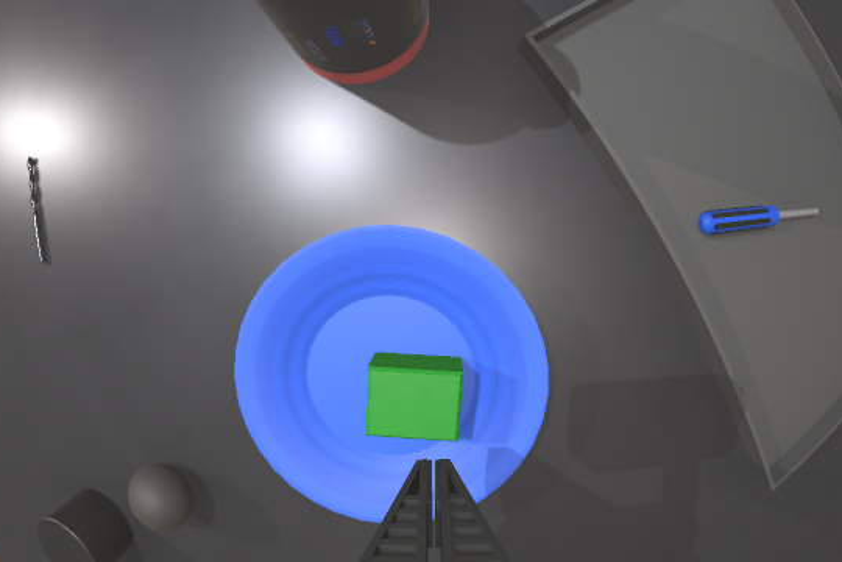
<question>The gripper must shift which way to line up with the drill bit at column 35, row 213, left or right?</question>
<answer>left</answer>
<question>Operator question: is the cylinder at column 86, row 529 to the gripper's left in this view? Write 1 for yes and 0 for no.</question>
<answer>1</answer>
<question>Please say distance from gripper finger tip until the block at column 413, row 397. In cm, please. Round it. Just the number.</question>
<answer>6</answer>
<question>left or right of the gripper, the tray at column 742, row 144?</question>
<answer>right</answer>
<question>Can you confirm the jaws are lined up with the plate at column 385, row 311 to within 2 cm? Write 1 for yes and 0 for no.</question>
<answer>0</answer>
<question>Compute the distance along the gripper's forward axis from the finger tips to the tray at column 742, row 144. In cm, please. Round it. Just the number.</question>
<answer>9</answer>
